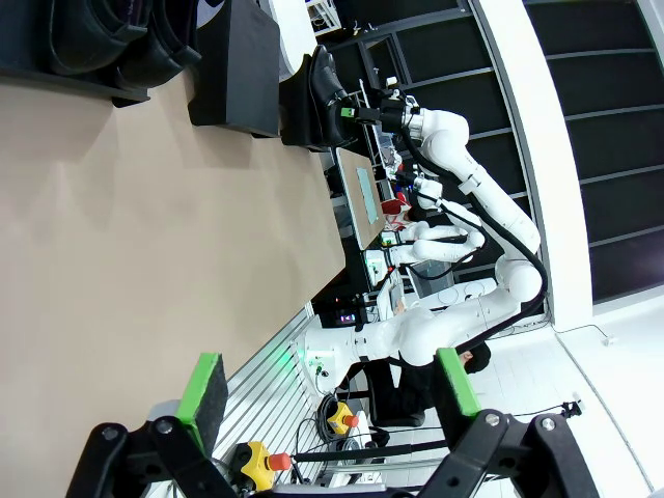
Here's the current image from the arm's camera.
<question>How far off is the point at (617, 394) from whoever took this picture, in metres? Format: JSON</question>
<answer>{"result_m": 2.55}</answer>
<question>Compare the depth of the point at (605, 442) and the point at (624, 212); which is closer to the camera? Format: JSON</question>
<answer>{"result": "point at (605, 442)"}</answer>
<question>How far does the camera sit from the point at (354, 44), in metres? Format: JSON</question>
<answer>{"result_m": 4.39}</answer>
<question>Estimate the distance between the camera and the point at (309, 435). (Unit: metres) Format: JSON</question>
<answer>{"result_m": 1.01}</answer>
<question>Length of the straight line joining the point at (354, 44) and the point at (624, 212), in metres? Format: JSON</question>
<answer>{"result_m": 4.04}</answer>
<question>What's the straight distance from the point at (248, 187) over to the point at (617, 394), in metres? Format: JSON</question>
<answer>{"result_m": 3.62}</answer>
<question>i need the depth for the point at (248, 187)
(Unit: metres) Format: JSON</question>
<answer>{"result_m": 0.70}</answer>
